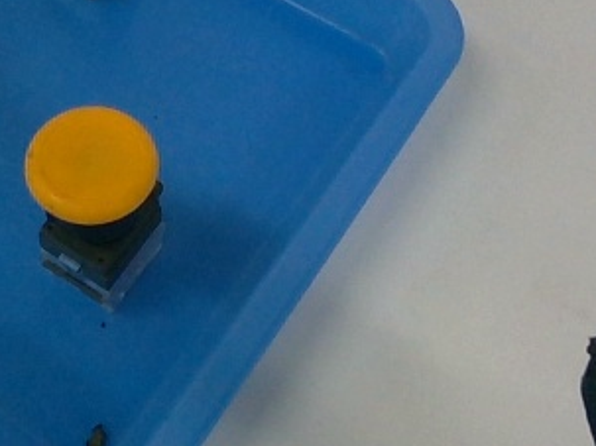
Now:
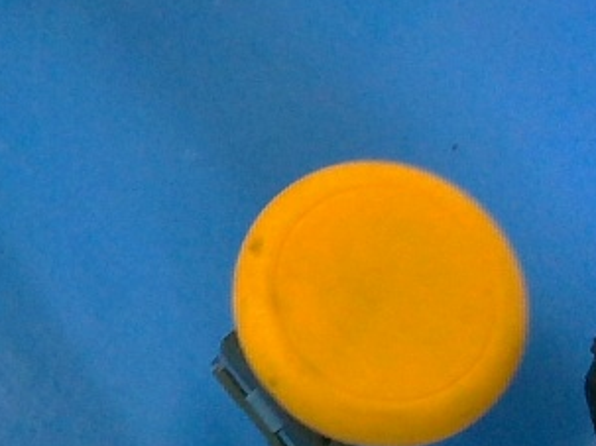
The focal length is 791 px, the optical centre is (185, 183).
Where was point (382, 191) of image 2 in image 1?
[82, 117]
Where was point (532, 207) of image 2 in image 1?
[206, 138]
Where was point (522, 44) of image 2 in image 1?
[182, 51]
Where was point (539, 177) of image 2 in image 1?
[207, 121]
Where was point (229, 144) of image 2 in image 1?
[23, 149]
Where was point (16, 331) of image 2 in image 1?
out of view
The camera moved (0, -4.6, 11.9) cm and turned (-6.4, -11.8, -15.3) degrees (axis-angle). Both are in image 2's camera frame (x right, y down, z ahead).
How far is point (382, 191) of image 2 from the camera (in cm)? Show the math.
Match in image 1: (82, 117)
Lens distortion: small
Without the rotation = (82, 117) rotated by (6.4, 11.8, 15.3) degrees = (277, 24)
Disparity in y = 24 - 191 = -167 px
Pixels from centre = 24 - 183 = -159 px
Depth = (focal length · move down - pixels from centre · move ahead) / disparity = (791 · (-4.6) - (-159) · 11.9) / (-167) = (-3638.6 - (-1892.1)) / (-167) = -1746.5 / (-167) = 10.5 cm
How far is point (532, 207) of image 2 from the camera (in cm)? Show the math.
Match in image 1: (206, 138)
Lens distortion: small
Without the rotation = (206, 138) rotated by (6.4, 11.8, 15.3) degrees = (396, 76)
Disparity in x = 396 - 532 = -136 px
Pixels from centre = 396 - 185 = 211 px
Depth = (focal length · move right - pixels from centre · move ahead) / disparity = (791 · 0 - 211 · 11.9) / (-136) = (0 - 2510.9) / (-136) = -2510.9 / (-136) = 18.5 cm
